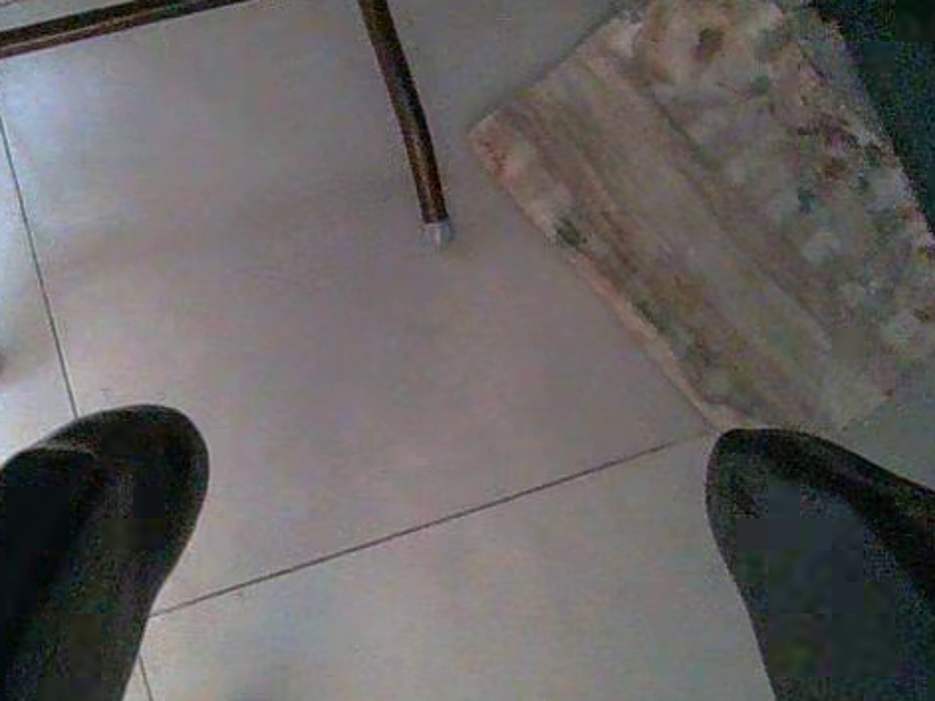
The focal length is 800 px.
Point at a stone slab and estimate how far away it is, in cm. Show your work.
Location: (727, 255)
Edges: (603, 26), (892, 393)
Size in the image = √((892 - 603)² + (393 - 26)²) = 467 px
Real size ≈ 40.2 cm
Distance = focal length · real size / size in the image = 800 · 40.2 / 467 = 68.9 cm
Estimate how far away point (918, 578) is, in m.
0.07
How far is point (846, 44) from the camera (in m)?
0.71
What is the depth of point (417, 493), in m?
0.63
